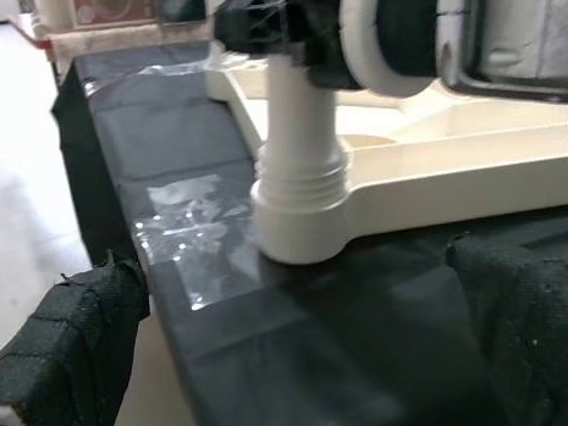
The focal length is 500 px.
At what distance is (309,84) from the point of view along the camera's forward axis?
230mm

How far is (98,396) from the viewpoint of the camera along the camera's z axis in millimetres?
79

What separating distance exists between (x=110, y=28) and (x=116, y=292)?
1149 millimetres

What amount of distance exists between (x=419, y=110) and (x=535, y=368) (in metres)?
0.421

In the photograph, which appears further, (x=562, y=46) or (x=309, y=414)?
(x=309, y=414)

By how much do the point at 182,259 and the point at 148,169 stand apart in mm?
140

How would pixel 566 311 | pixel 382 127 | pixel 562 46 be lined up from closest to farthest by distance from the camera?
1. pixel 566 311
2. pixel 562 46
3. pixel 382 127

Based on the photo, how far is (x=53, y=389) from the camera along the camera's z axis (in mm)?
66

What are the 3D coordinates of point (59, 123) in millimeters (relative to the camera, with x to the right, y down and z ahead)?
(-391, -155, 849)

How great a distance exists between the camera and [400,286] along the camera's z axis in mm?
257

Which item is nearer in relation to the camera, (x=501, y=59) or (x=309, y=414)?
(x=501, y=59)

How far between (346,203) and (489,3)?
13.6cm

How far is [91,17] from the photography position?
107.0 cm

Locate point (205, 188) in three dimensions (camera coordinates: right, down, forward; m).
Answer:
(-0.058, -0.018, 0.365)

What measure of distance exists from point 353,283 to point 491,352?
17.1 centimetres

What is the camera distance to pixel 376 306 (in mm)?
244

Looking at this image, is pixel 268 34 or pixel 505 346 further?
pixel 268 34

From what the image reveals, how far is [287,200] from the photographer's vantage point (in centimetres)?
25.7

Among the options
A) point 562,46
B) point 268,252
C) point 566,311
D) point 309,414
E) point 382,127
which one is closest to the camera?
point 566,311

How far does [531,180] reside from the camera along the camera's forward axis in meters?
0.295

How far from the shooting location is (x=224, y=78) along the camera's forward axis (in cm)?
51.8

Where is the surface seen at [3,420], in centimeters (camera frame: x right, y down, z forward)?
(-3.4, 2.5, 5.8)

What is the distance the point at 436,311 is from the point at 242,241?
0.393ft
